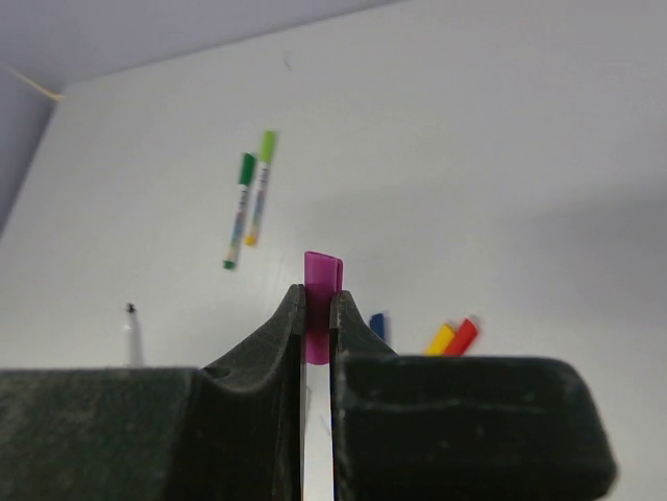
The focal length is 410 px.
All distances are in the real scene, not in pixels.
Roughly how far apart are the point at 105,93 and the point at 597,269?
741 millimetres

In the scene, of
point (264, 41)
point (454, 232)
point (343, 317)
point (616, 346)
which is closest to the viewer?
point (343, 317)

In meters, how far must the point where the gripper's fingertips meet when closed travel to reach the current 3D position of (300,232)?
0.28

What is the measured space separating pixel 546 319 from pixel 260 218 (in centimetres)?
29.7

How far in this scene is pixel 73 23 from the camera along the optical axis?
589mm

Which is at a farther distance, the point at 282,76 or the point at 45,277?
the point at 45,277

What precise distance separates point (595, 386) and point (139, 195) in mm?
548

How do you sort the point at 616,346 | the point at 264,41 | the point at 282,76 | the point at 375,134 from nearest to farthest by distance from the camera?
the point at 616,346, the point at 375,134, the point at 282,76, the point at 264,41

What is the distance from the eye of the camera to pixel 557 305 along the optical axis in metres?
0.31

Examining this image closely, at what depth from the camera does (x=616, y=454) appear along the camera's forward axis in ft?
0.88

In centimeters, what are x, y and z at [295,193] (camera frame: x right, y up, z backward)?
(-5.0, 5.8, -44.7)

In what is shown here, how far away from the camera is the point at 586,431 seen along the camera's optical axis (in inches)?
1.21

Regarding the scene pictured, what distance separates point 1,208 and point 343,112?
25.04 inches

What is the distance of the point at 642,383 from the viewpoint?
275 millimetres

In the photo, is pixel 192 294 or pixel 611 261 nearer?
pixel 611 261

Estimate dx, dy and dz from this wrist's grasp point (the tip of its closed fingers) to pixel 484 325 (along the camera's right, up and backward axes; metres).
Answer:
(0.117, -0.045, -0.177)

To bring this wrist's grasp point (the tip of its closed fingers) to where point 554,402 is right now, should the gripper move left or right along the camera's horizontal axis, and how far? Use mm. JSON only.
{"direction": "right", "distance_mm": 20}

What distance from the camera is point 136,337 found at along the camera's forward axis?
1.514ft

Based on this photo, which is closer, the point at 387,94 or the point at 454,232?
the point at 454,232

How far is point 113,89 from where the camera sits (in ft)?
2.19

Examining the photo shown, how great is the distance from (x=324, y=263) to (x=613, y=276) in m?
0.27

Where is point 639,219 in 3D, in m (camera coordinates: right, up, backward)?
(0.228, 0.021, -0.310)

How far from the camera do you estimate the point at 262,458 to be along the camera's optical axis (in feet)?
0.20

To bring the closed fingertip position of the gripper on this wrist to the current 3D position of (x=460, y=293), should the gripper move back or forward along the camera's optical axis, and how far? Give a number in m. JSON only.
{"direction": "forward", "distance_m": 0.193}

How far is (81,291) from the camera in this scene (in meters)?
0.52

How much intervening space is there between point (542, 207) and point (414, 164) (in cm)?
12.4

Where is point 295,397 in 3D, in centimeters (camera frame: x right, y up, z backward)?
(-0.9, -3.1, -8.4)
